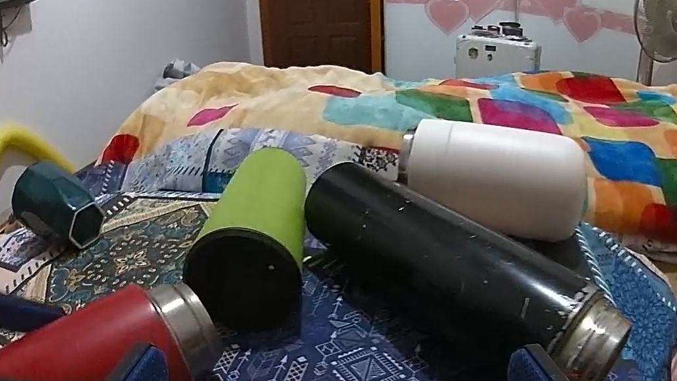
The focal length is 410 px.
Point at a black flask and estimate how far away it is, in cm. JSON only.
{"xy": [453, 267], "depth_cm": 18.1}
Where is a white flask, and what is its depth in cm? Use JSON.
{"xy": [500, 178], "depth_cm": 26.4}
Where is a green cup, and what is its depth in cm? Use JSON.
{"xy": [249, 234], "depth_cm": 19.8}
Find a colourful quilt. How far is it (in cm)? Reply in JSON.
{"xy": [546, 122], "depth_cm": 69.5}
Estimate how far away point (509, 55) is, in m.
1.514
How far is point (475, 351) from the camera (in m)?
0.173
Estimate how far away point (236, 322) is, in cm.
22.2
